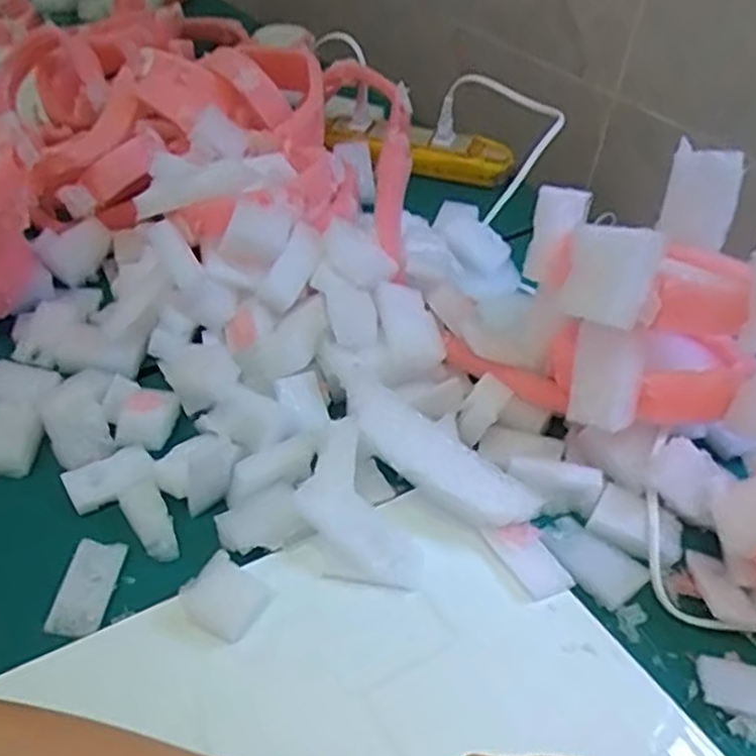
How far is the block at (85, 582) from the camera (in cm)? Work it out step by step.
Opposite edges: (105, 544), (67, 638)
Actual size ~ 5.4 cm
Size in the image = sqrt((105 - 67)**2 + (638 - 544)**2) = 101 px
Focal length ~ 780 px
Depth = focal length * actual size / size in the image = 780 * 5.4 / 101 = 41.7 cm
